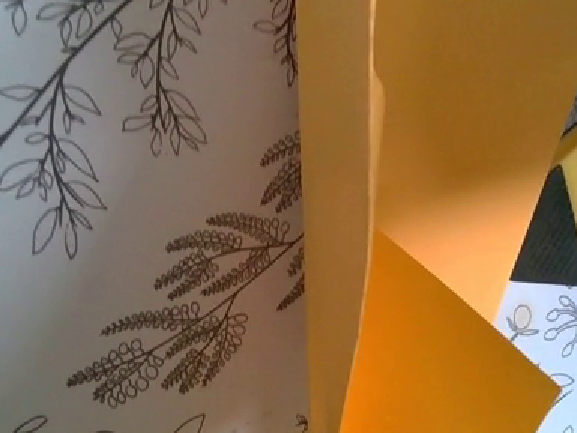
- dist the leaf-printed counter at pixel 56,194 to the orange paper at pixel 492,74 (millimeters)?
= 88
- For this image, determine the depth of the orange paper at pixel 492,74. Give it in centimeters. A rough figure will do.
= 12
